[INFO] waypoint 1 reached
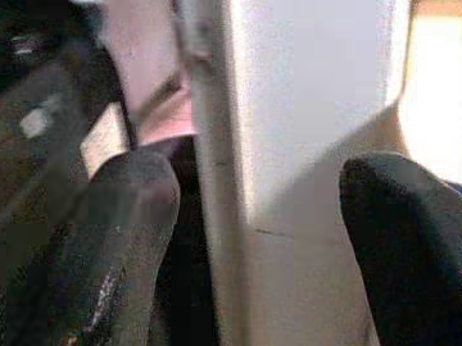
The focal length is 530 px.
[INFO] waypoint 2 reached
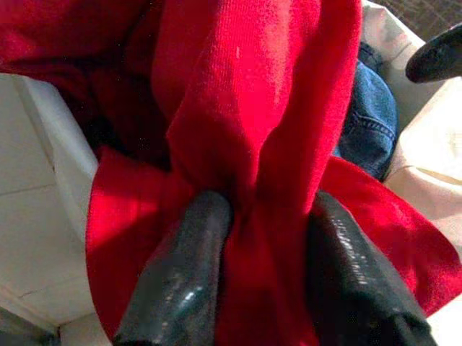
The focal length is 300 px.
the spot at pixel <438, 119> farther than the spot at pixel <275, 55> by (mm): 165
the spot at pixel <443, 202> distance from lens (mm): 194
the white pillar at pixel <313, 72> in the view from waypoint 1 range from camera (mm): 446
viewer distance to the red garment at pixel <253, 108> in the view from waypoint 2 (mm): 78
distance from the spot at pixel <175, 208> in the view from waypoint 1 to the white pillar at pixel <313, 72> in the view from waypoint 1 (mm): 365
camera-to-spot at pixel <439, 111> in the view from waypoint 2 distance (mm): 248
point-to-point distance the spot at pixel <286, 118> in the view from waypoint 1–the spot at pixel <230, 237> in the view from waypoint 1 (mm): 170
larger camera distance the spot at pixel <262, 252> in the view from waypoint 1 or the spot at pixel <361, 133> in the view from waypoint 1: spot at pixel <262, 252> in the view from waypoint 1
